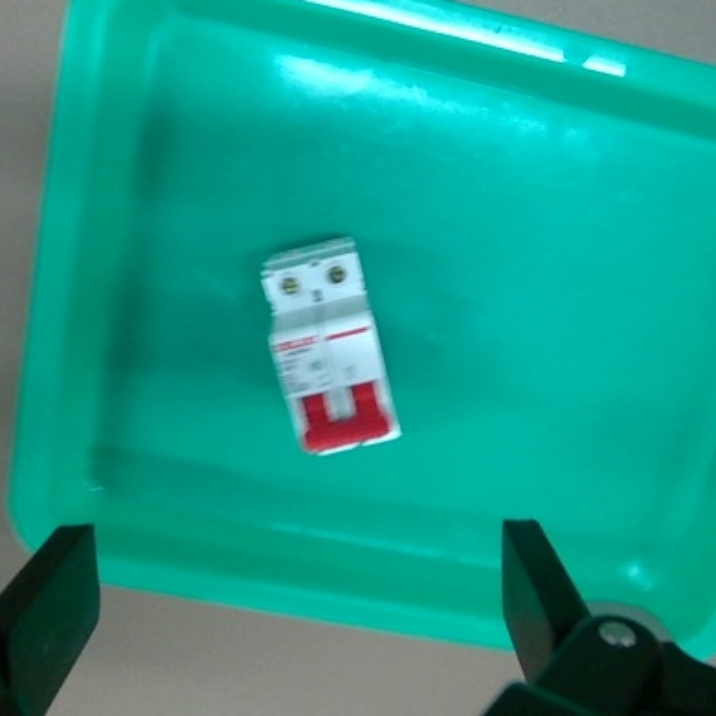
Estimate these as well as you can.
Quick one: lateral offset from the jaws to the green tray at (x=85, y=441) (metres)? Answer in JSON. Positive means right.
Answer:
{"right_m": -0.106}
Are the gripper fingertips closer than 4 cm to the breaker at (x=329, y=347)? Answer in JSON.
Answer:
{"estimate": false}
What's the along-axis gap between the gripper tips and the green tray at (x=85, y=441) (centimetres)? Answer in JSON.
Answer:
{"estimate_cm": 15.5}
